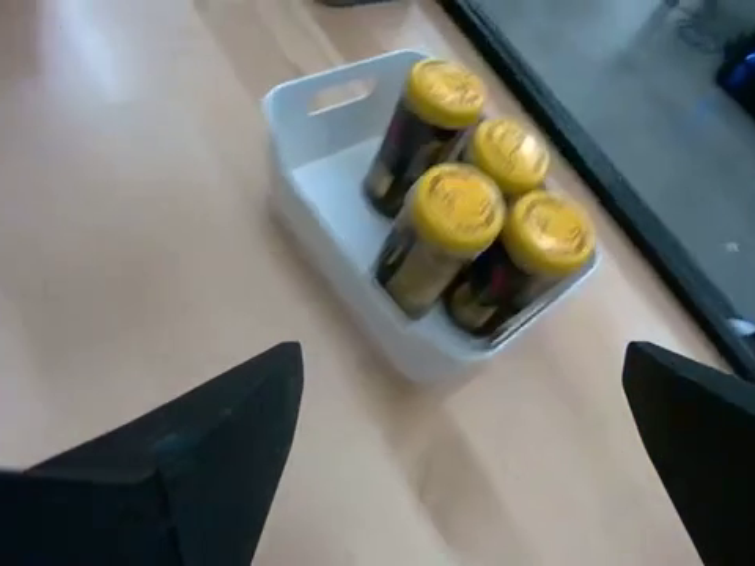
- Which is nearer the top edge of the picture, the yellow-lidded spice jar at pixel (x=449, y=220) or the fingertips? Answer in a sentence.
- The yellow-lidded spice jar at pixel (x=449, y=220) is nearer the top of the picture than the fingertips.
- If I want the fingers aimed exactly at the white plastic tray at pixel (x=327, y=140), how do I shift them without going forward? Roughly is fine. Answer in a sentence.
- Shift it 8 centimetres left and 2 centimetres up.
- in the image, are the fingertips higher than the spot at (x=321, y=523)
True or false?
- True.
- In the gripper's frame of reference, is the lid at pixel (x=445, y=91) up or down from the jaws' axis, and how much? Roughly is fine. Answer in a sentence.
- Move the gripper 6 centimetres up.
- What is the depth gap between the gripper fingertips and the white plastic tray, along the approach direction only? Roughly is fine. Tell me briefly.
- 28 centimetres along the approach axis.
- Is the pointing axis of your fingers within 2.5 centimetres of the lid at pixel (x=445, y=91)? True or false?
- false
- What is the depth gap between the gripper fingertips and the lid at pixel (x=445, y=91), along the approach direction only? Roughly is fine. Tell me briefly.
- About 21 centimetres, forward only.
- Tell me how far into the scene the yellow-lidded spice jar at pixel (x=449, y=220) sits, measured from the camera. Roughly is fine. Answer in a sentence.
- I'd estimate 25 centimetres.
